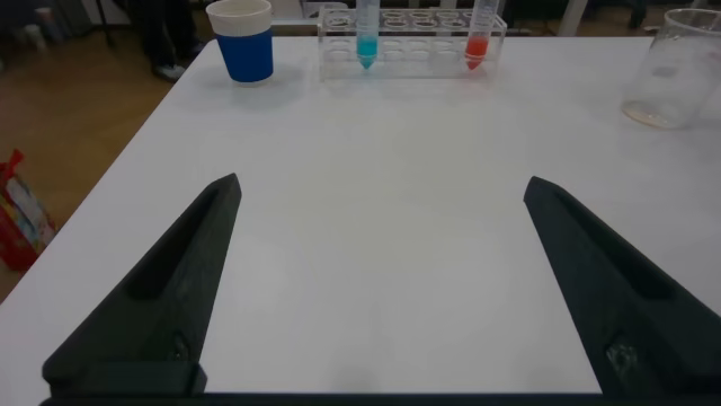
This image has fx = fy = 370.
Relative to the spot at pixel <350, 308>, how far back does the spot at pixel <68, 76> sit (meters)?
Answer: About 1.915 m further away.
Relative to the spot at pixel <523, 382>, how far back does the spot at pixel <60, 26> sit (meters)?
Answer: About 2.342 m further away.
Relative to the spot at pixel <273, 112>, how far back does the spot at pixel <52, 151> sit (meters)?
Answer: About 1.172 m further away.
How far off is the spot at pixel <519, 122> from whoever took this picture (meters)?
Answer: I'd estimate 0.421 m.
